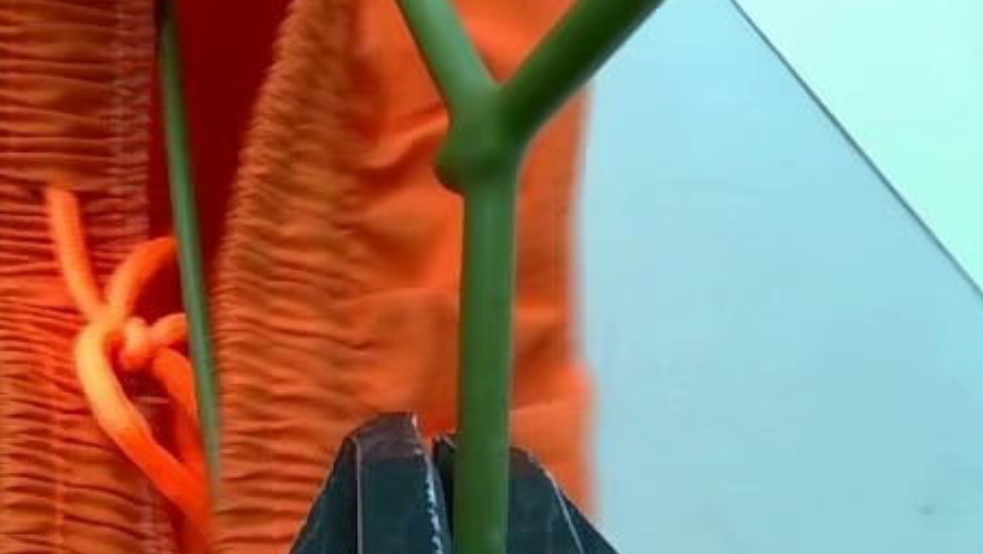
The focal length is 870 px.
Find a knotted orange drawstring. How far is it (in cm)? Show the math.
Location: (118, 343)
Edge pixels: (76, 370), (177, 351)
Size in the image = sqrt((177 - 76)**2 + (370 - 351)**2) = 103 px
True size ~ 1.5 cm
Depth = focal length * true size / size in the image = 870 * 1.5 / 103 = 12.7 cm
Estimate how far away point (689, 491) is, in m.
0.24
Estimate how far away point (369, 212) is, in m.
0.12
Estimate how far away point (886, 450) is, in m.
0.26
